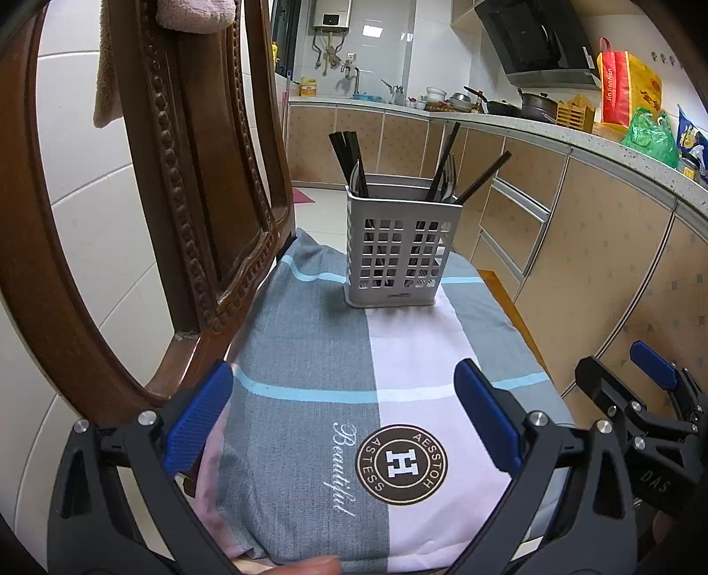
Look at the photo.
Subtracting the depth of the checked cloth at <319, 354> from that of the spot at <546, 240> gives 361 mm.
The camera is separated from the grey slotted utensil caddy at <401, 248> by 328 mm.
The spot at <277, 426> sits 224 mm from the camera.
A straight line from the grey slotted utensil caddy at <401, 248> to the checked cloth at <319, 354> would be 160 mm long.
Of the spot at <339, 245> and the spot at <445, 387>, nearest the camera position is the spot at <445, 387>.
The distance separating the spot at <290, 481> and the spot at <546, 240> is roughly 885 mm.
